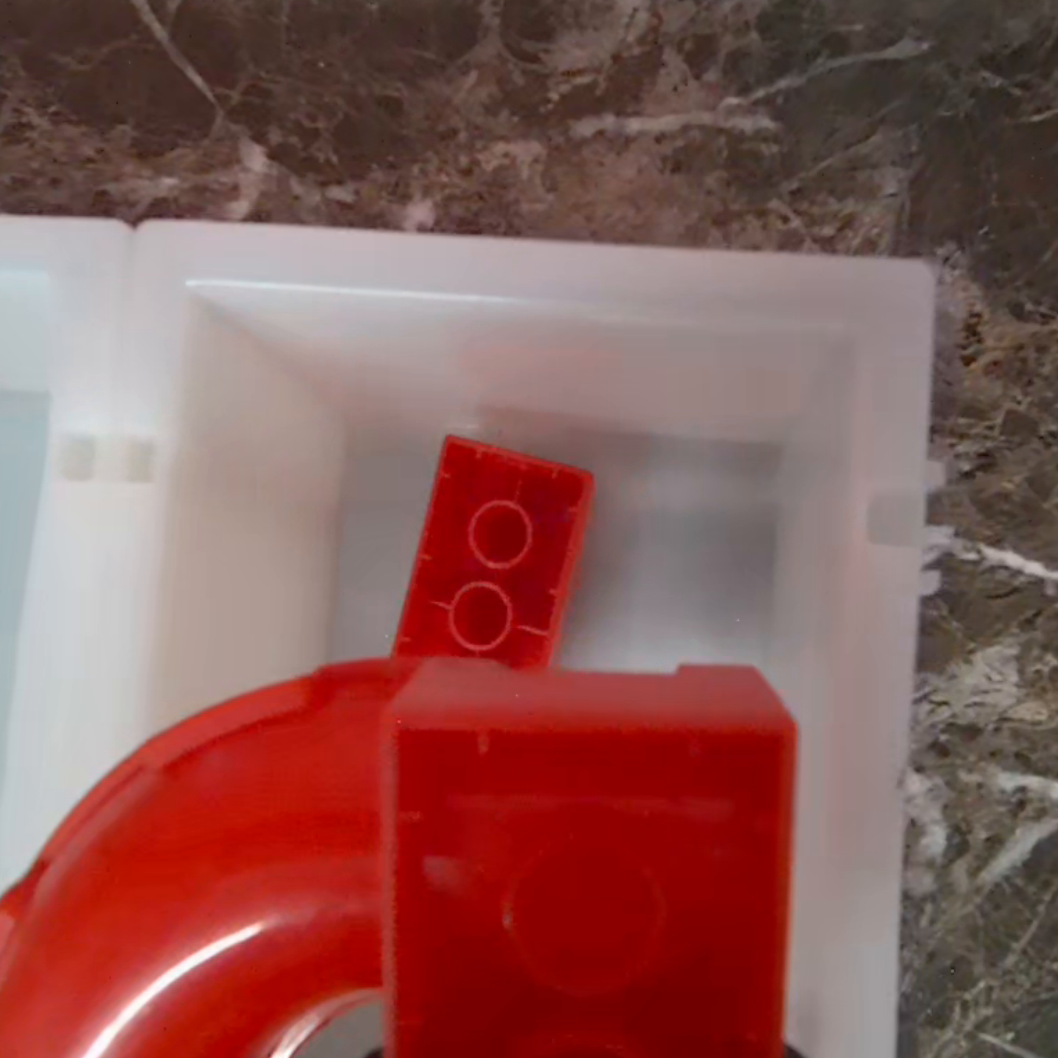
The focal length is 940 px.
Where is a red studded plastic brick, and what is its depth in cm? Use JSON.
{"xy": [509, 508], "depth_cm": 18.6}
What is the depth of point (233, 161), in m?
0.227
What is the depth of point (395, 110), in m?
0.224
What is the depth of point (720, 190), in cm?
21.5
